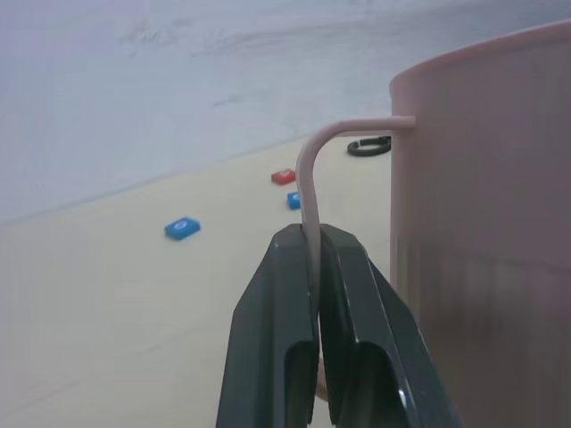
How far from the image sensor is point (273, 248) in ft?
0.262

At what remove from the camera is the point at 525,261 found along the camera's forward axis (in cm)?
7.6

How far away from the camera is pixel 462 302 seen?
86 millimetres

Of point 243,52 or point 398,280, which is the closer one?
point 398,280

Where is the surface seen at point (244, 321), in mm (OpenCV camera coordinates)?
(-7, 19, 65)

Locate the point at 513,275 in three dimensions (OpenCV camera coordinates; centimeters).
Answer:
(5.1, 1.3, 7.8)

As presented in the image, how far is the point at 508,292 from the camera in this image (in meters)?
0.079

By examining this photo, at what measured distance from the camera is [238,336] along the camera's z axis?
6.3 cm

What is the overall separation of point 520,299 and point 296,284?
0.169ft

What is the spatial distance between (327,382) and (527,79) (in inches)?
2.91

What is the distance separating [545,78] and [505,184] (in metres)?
0.022

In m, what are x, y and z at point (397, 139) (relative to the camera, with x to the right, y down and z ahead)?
(0.032, -0.022, 0.100)

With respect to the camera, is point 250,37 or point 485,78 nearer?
point 485,78

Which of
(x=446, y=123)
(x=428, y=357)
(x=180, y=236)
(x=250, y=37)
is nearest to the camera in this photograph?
(x=428, y=357)

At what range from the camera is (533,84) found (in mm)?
69

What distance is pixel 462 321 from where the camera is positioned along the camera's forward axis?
3.44 inches

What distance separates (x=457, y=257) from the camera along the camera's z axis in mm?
85

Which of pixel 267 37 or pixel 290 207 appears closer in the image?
pixel 290 207

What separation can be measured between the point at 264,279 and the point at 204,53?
59.8 cm

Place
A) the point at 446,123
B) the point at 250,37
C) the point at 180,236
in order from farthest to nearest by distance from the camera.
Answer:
the point at 250,37, the point at 180,236, the point at 446,123

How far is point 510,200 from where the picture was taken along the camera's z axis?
7.5 centimetres

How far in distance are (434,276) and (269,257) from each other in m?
0.045
